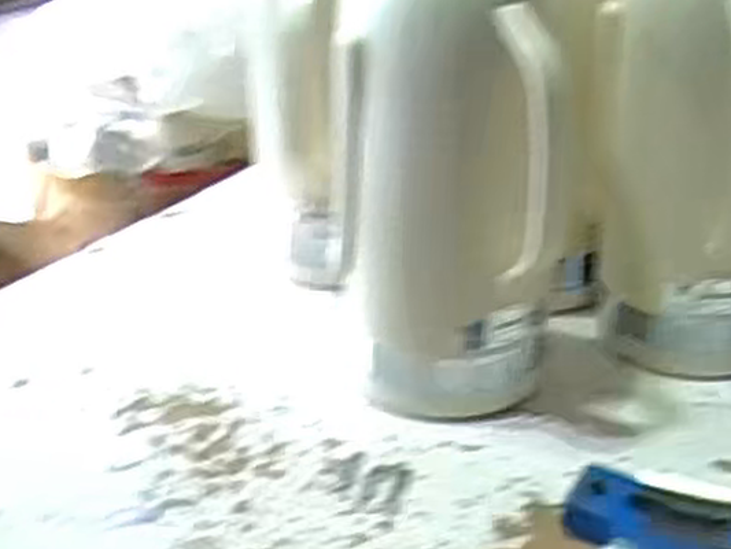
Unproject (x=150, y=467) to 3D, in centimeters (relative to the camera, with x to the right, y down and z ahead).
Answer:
(-14.6, 13.1, 74.0)

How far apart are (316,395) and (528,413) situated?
0.164 metres

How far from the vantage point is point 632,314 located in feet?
2.758

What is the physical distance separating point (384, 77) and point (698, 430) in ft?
1.079

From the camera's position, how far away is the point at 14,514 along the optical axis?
0.685 metres

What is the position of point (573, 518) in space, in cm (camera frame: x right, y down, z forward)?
(12.7, 14.9, 65.3)

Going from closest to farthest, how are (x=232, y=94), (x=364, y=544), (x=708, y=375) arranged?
(x=364, y=544) < (x=708, y=375) < (x=232, y=94)

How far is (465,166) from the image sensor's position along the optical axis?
0.708 metres

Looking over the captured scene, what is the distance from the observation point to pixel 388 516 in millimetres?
682

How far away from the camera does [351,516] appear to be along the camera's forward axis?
68.4 centimetres

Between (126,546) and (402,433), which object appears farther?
(402,433)

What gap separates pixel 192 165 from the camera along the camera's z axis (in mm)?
1703

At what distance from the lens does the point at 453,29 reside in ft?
2.251

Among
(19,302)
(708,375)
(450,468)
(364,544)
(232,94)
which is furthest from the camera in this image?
(232,94)

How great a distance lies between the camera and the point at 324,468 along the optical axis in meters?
0.732

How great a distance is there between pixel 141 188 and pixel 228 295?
75.8 cm

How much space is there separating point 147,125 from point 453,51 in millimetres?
1074

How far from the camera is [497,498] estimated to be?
0.693 m

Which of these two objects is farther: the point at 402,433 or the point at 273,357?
the point at 273,357

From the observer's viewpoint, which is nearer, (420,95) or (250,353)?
(420,95)

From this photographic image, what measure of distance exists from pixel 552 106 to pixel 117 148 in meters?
1.147

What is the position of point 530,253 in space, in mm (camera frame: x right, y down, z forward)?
(108, -14, 696)

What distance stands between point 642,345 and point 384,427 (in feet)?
0.739
